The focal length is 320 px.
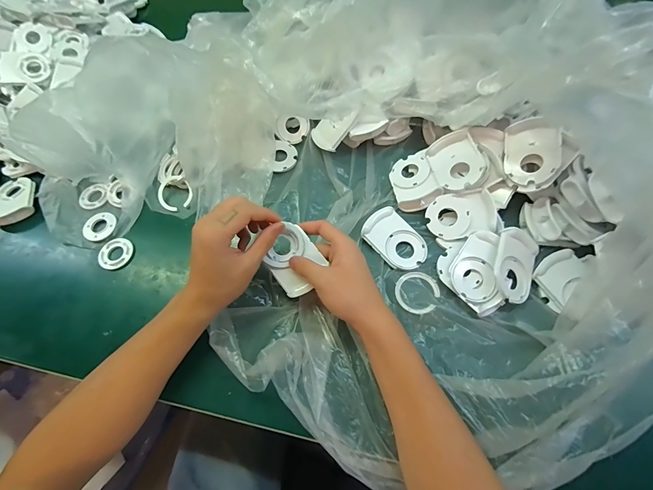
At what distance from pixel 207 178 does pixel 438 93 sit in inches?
12.66

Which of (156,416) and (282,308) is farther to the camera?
(156,416)

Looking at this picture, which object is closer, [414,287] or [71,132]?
[414,287]

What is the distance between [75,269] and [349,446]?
0.40 metres

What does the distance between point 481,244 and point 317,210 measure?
211 mm

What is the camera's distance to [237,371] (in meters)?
0.33

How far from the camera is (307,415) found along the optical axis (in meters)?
0.31

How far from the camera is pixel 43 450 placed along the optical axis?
28.0 centimetres

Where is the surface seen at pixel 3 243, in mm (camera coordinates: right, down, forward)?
(-452, -2, 445)

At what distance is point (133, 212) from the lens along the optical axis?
44.5 centimetres

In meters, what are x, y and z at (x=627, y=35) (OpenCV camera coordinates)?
(0.234, -0.163, 0.248)

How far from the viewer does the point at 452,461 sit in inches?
10.00

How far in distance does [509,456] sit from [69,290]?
526mm

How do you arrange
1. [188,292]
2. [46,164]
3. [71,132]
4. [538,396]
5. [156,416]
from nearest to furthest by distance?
[538,396] < [188,292] < [46,164] < [71,132] < [156,416]

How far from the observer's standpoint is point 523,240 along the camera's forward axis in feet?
1.22

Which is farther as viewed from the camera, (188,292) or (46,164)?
(46,164)

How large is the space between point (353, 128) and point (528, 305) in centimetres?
31.3

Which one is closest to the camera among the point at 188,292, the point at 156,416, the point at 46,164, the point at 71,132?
the point at 188,292

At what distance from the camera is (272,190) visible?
460 mm

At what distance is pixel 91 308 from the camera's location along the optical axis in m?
0.39

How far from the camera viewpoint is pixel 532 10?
0.33m

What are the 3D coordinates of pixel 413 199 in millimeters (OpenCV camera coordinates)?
(114, -59, 414)

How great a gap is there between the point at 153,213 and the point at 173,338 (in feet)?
0.70
